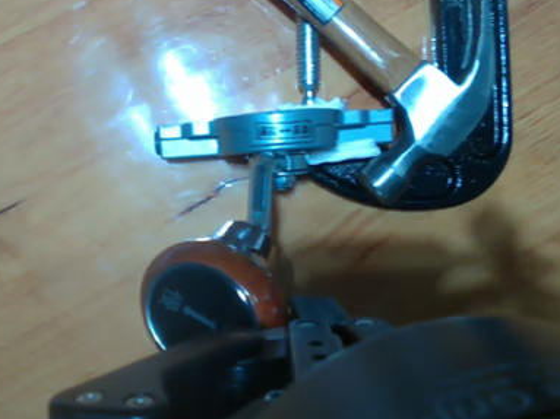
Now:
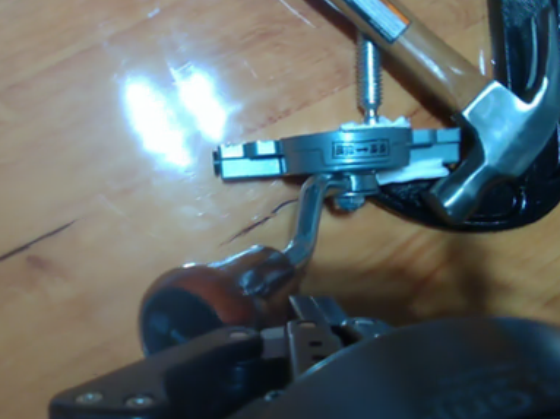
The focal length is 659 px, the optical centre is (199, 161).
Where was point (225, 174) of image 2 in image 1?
[165, 154]
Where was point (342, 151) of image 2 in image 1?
[266, 132]
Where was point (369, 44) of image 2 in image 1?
[306, 26]
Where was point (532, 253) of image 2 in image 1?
[469, 231]
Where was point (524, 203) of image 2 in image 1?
[459, 182]
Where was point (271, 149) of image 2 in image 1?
[205, 130]
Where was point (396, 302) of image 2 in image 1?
[335, 279]
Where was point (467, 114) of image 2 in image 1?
[398, 95]
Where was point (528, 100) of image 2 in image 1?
[459, 81]
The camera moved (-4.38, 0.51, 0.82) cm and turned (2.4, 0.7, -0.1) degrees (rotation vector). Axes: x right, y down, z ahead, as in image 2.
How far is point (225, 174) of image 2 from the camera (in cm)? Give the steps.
Match in image 1: (165, 154)
Lens distortion: small
Without the rotation = (165, 154) rotated by (-2.4, -0.7, 0.1) degrees = (157, 182)
Parallax in x = 157 - 225 = -68 px
Pixels from centre = 157 - 199 = -42 px
Depth = (focal length * move right - pixels from centre * move ahead) / parallax = (659 * (-4.38) - (-42) * 0.82) / (-68) = (-2886.42 - (-34.44)) / (-68) = -2851.98 / (-68) = 41.9 cm
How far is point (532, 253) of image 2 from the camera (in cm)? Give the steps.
Match in image 1: (469, 231)
Lens distortion: small
Without the rotation = (469, 231) rotated by (-2.4, -0.7, 0.1) degrees = (461, 259)
Parallax in x = 461 - 532 = -71 px
Pixels from centre = 461 - 199 = 262 px
Depth = (focal length * move right - pixels from centre * move ahead) / parallax = (659 * (-4.38) - 262 * 0.82) / (-71) = (-2886.42 - 214.84) / (-71) = -3101.26 / (-71) = 43.7 cm
